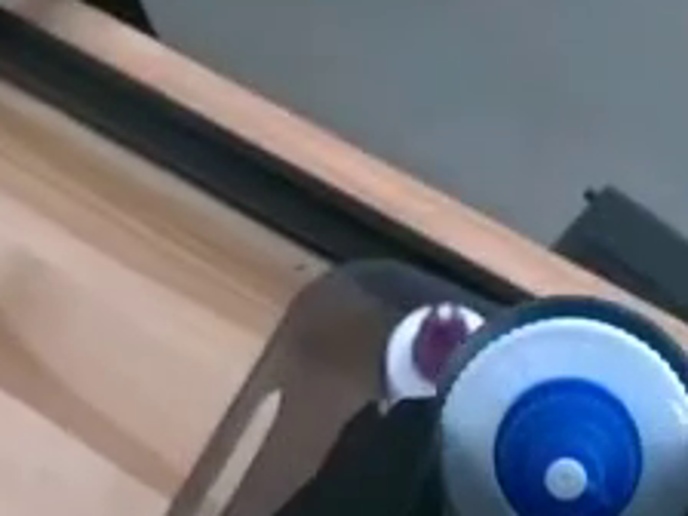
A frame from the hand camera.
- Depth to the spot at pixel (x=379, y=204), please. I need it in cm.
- about 35.2 cm
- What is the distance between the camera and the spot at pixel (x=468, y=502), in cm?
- about 9.8 cm
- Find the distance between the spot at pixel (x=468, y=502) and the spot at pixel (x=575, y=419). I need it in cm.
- about 1.4 cm
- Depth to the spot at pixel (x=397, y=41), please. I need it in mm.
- about 1435 mm
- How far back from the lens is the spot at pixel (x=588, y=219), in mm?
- about 743 mm
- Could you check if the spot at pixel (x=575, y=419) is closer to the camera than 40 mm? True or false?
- false
